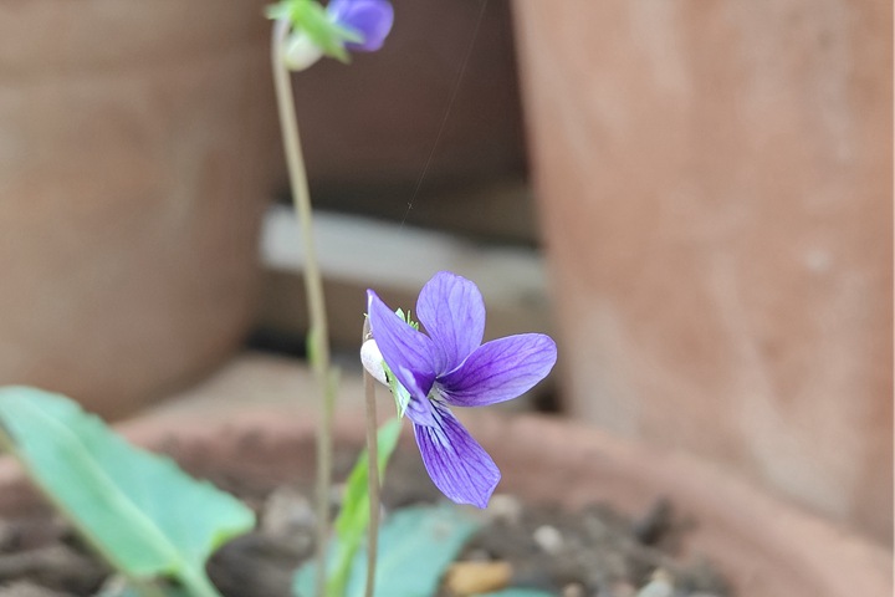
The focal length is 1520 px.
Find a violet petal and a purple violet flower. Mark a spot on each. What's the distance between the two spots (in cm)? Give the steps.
Violet petal: pixel (499, 371), depth ~ 13.4 cm
Purple violet flower: pixel (456, 378), depth ~ 13.4 cm
Offset across the image ~ 0.4 cm
Depth offset = 13.4 - 13.4 = 0.0 cm
Straight-line distance = sqrt(offset across the image**2 + depth offset**2) = sqrt(0.4**2 + 0.0**2) = 0.4 cm
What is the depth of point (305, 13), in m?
0.186
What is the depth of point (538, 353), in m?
0.132
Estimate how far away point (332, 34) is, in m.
0.187
